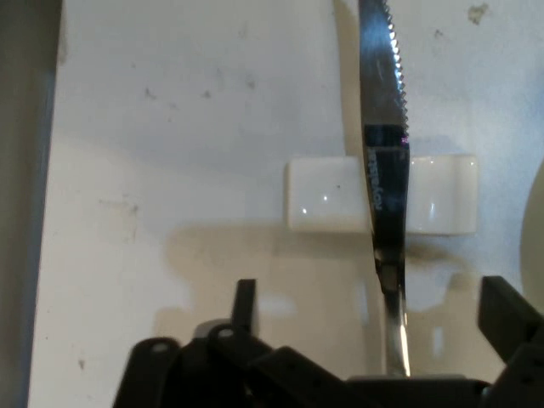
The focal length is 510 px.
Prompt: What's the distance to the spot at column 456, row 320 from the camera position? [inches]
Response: 8.4 in

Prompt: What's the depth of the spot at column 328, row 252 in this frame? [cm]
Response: 22.2 cm

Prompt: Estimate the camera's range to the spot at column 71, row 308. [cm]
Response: 24.3 cm

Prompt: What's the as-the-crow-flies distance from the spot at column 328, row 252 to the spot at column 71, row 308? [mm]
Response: 123 mm

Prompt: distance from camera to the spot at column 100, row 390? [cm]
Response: 24.0 cm

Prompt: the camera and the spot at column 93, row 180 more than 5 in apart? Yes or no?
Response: Yes

